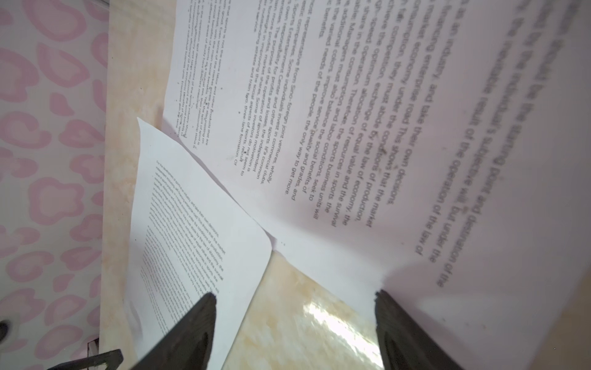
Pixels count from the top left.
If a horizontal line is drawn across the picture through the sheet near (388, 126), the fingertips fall below it.
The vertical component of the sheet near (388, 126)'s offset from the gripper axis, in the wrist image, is 68 millimeters up.
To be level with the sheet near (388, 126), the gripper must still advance 33 millimeters.
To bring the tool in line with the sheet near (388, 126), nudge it right.
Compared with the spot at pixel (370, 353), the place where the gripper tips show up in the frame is higher.
